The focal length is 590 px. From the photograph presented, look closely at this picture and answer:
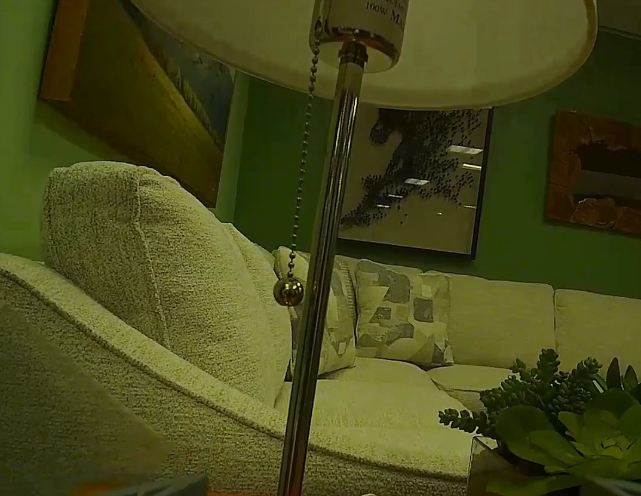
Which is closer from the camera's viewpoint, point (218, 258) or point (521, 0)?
point (521, 0)

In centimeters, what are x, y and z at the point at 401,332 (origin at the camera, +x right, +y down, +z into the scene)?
(34.0, 34.9, 243.2)

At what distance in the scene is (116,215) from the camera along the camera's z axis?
0.69m

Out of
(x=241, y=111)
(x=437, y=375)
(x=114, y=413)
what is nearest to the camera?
(x=114, y=413)

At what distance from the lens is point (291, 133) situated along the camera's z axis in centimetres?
302.7

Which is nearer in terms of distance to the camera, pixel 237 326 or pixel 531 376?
pixel 531 376

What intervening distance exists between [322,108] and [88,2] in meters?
2.15

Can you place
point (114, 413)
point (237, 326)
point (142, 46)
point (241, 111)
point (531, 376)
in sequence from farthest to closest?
1. point (241, 111)
2. point (142, 46)
3. point (237, 326)
4. point (114, 413)
5. point (531, 376)

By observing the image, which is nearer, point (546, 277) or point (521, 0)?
point (521, 0)

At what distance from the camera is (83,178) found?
0.70 metres

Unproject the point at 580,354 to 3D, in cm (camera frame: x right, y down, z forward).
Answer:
(127.2, 50.3, 267.5)

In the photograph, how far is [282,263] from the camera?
6.297 feet

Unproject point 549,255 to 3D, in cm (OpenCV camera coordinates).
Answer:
(122.5, 2.2, 302.2)

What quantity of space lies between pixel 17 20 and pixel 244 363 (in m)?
0.59

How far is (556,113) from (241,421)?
2964 mm

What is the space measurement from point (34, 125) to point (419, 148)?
2.31 metres

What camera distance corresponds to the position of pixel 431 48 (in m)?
0.35

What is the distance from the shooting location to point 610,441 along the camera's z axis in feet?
1.26

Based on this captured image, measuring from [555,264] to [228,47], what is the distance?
297.8cm

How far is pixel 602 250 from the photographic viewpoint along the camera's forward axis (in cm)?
303.2

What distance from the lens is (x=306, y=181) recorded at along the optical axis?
9.908 ft

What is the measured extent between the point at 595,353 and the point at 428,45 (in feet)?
8.98

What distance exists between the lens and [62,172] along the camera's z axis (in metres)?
0.71
